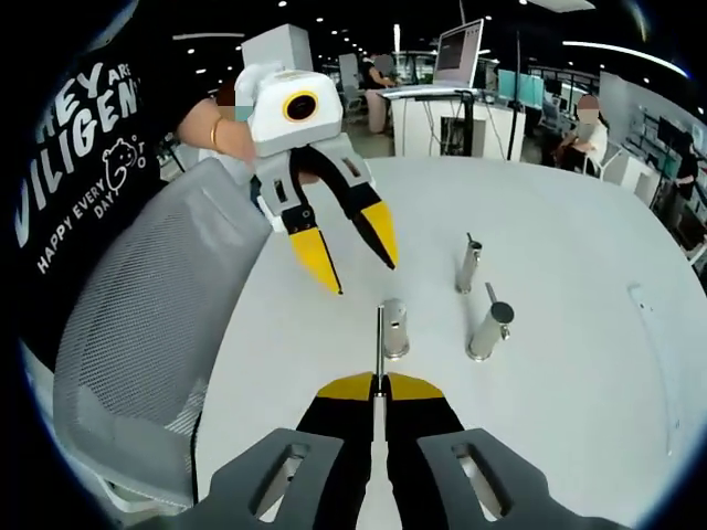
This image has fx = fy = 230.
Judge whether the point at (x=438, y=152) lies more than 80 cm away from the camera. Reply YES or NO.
YES
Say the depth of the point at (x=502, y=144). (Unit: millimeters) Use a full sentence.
The distance between the lens and the point at (x=502, y=144) is 1594 mm.
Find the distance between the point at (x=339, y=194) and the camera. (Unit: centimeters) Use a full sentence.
The distance between the lens and the point at (x=339, y=194) is 18.6 cm.
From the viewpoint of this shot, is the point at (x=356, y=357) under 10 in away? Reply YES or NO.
YES
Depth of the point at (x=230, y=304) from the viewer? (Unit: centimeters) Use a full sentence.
The distance from the camera to the point at (x=230, y=304) is 29.1 cm.
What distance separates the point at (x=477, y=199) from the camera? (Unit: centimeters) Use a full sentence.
The point at (x=477, y=199) lies at roughly 36.7 cm from the camera.
